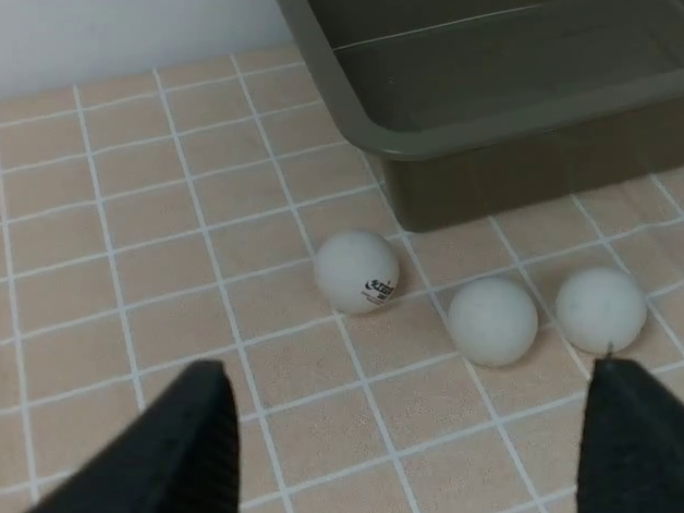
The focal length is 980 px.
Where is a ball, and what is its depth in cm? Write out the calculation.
Location: (490, 305)
Edge pixels: (448, 322), (537, 322)
Apparent size = 537 - 448 = 89 px
Actual size: about 4.0 cm
Distance = focal length * actual size / apparent size = 980 * 4.0 / 89 = 44.0 cm
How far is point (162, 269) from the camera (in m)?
0.49
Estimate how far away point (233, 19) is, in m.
0.61
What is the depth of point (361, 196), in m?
0.53
